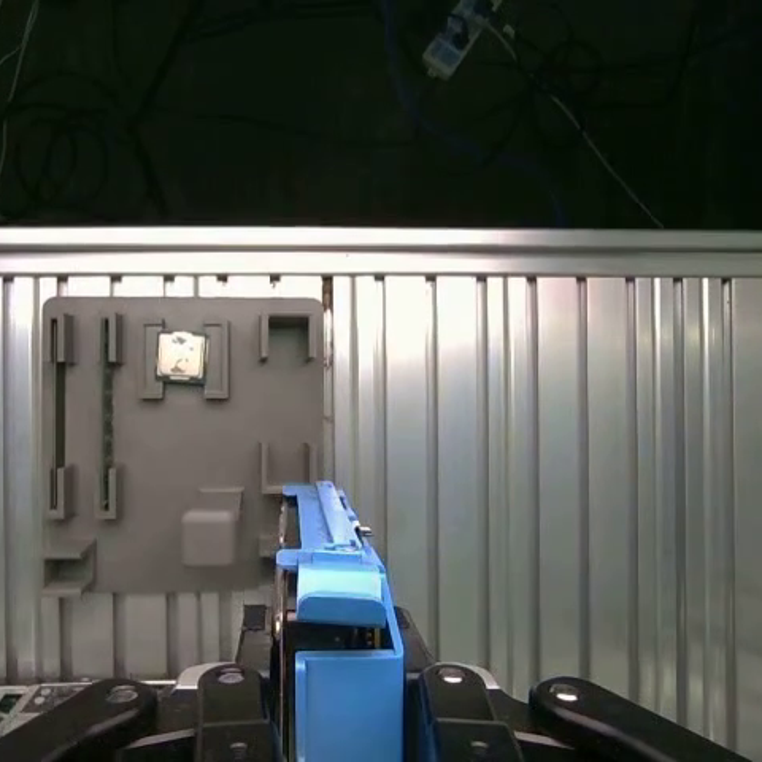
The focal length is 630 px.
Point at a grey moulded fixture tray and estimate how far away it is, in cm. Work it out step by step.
Position in the image: (184, 404)
Edges: (182, 299), (182, 589)
Size in pixels = 589 − 299 = 290 px
Physical size ≈ 21.4 cm
Distance from the camera = focal length × physical size ÷ size in pixels = 630 × 21.4 ÷ 290 = 46.5 cm
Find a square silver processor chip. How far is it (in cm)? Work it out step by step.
Position in the image: (180, 350)
Edges: (181, 332), (181, 381)
Size in pixels = 381 − 332 = 49 px
Physical size ≈ 3.5 cm
Distance from the camera = focal length × physical size ÷ size in pixels = 630 × 3.5 ÷ 49 = 45.0 cm
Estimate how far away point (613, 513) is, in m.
0.483
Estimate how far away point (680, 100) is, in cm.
135.5
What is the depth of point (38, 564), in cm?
46.3
